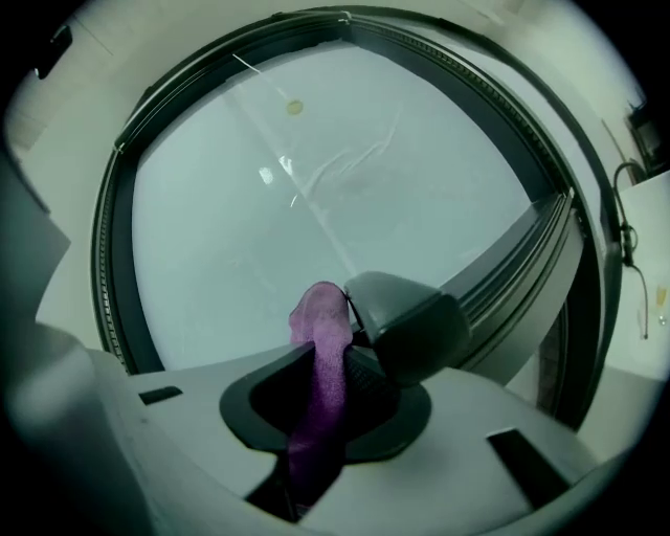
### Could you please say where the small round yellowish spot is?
On the pale panel, near its top edge

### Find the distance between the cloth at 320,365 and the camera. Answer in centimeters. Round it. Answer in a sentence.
It's 10cm away.

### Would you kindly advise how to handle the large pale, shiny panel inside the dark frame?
Wipe it gently with something soft and avoid pressing hard or scratching it.

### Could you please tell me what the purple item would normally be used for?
Wiping or cleaning surfaces

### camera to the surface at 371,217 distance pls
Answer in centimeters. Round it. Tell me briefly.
Looks like 18cm.

